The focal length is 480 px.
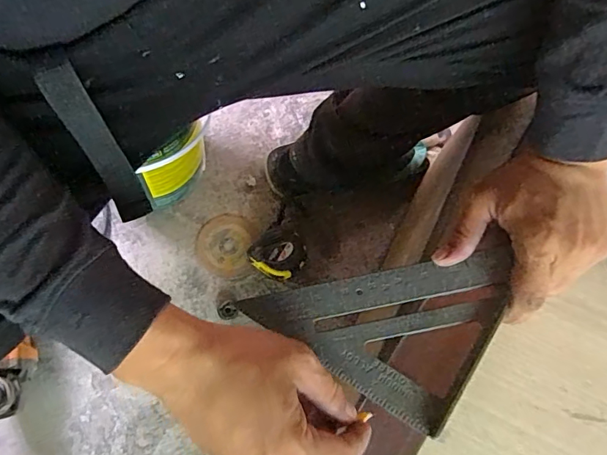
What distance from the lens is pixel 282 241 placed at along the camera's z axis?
0.664 metres

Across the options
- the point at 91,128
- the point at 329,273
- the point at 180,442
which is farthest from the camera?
the point at 329,273

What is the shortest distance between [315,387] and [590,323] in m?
0.290

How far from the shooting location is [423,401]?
36.0 cm

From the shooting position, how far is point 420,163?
0.720 meters

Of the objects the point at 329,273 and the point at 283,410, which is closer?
the point at 283,410

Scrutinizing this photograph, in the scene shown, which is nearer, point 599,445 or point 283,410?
point 283,410

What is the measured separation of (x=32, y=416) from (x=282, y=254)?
1.257ft

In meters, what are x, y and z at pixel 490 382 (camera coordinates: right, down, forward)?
(0.158, 0.133, 0.425)

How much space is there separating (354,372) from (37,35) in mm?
310

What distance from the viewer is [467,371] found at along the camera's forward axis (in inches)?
14.41

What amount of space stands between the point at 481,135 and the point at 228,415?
0.384 meters

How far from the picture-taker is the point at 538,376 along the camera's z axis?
1.414ft

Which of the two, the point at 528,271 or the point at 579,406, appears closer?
the point at 528,271

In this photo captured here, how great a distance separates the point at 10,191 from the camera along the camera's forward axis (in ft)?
0.822

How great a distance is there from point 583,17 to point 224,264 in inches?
19.56

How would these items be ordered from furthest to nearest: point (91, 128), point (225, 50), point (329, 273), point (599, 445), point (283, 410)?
point (329, 273), point (599, 445), point (225, 50), point (91, 128), point (283, 410)

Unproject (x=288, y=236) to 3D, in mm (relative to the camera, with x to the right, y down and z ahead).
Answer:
(-22, 12, 668)

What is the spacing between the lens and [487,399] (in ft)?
1.382

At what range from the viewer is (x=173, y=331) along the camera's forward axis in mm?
271

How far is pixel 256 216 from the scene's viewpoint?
27.93 inches

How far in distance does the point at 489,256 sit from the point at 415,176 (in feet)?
1.086

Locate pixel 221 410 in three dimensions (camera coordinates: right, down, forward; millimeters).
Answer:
(-47, 103, 266)
